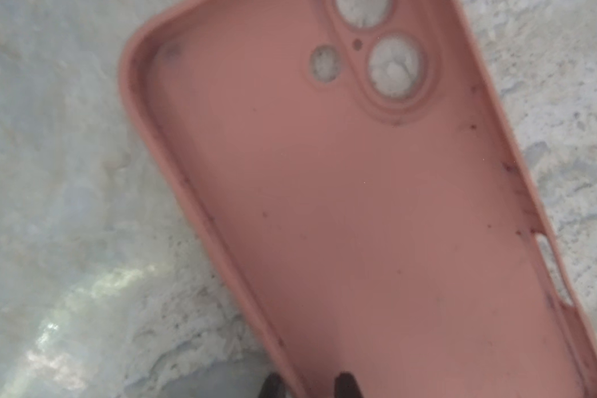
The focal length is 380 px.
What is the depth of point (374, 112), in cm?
9.5
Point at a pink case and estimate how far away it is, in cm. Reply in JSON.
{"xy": [363, 209], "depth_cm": 9.6}
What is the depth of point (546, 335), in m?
0.109
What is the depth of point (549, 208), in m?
0.109
